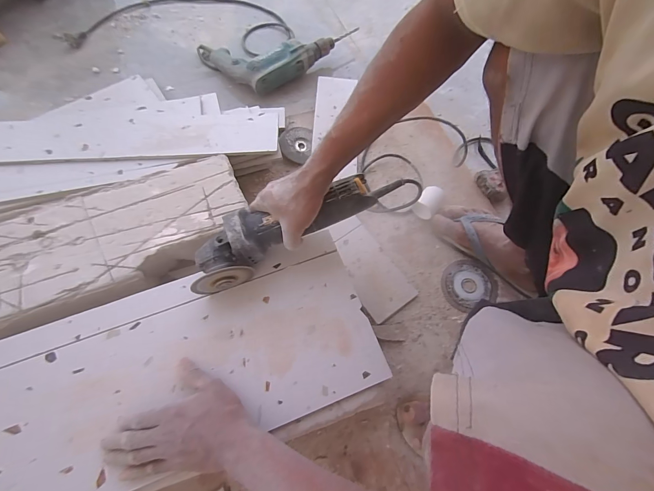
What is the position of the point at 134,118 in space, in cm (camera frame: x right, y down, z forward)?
(-39.1, -25.7, 65.6)

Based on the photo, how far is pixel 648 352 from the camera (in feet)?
0.505

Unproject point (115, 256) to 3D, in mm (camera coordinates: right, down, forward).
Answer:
(-335, 17, 513)

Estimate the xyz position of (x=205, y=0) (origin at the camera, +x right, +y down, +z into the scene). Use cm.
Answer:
(-35.7, -72.3, 95.4)

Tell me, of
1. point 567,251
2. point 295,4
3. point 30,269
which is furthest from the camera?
point 295,4

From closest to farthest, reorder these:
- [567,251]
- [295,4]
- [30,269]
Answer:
[567,251], [30,269], [295,4]

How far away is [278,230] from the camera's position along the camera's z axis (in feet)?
1.473

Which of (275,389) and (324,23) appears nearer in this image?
(275,389)

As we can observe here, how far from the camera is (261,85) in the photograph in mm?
769

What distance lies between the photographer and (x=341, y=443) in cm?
50.1

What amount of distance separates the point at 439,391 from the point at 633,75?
0.203 metres

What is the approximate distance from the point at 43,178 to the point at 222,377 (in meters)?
0.517

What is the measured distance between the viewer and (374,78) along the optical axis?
0.361 m

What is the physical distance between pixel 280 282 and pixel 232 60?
24.36 inches

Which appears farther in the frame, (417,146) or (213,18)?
(213,18)

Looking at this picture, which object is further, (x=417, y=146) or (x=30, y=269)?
(x=417, y=146)

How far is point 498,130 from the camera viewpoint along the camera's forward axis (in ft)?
1.144

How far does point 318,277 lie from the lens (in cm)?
49.7

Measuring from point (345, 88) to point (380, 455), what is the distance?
776mm

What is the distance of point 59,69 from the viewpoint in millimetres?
818

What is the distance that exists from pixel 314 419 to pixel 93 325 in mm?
335

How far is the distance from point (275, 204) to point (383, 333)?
0.978 feet

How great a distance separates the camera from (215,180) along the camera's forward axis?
0.578 meters
